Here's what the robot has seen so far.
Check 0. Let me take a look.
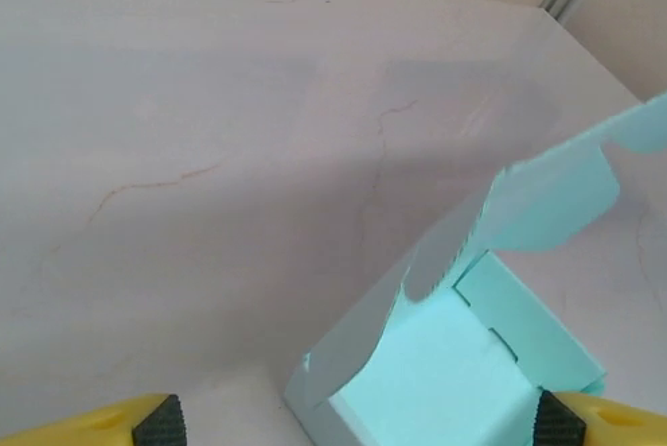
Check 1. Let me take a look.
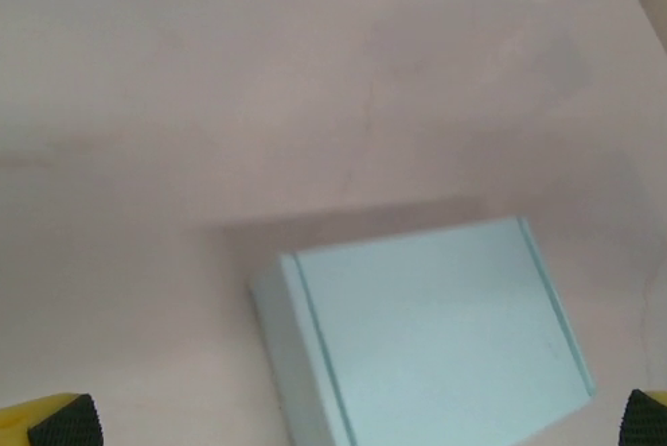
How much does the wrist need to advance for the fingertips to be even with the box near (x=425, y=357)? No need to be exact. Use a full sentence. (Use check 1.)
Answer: The forward offset of the box near (x=425, y=357) from the gripper's fingertips along the gripper's pointing direction is 109mm.
